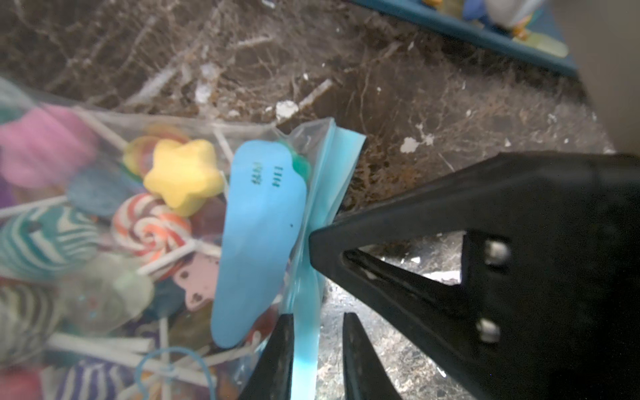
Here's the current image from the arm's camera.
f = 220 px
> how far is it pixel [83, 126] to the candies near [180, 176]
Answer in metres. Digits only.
0.035
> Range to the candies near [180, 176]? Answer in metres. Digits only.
0.077
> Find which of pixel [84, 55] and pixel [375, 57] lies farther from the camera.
pixel [375, 57]
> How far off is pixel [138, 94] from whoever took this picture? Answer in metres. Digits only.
0.081
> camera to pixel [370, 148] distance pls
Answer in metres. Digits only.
0.108
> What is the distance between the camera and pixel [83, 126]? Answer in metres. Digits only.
0.074
